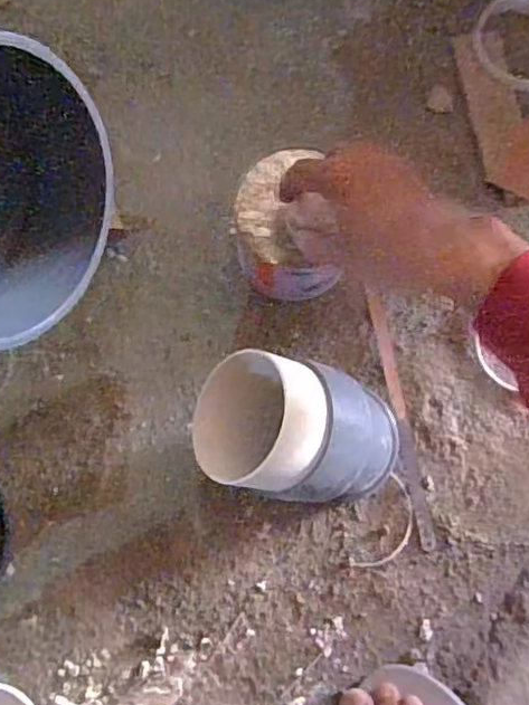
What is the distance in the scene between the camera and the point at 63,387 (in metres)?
0.566

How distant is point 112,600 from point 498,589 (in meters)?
0.311

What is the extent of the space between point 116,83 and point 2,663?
20.45 inches

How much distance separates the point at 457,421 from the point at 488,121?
11.28 inches

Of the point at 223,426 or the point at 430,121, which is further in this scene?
the point at 430,121

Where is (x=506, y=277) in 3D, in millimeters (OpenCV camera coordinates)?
(132, -41, 354)

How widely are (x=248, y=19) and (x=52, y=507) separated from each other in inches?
19.45

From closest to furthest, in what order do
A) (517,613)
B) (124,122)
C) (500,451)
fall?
(517,613) → (500,451) → (124,122)

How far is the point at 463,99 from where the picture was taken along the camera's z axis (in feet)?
2.035

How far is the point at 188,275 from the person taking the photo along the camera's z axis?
0.590m

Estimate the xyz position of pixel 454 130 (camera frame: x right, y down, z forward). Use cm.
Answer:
(18.0, -21.1, 61.6)

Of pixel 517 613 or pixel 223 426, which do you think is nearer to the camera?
pixel 223 426

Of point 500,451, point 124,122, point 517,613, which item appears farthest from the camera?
point 124,122

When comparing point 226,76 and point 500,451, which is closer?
point 500,451

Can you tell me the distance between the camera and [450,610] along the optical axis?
522 millimetres

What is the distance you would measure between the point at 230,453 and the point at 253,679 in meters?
0.213

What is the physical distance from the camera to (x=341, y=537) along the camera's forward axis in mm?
539

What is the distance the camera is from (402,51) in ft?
2.084

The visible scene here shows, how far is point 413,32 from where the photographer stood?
636 mm

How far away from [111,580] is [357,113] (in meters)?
0.477

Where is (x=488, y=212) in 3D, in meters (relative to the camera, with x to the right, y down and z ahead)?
(0.205, -0.128, 0.596)

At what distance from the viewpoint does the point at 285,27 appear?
0.642m

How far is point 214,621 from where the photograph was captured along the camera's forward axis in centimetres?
53.0
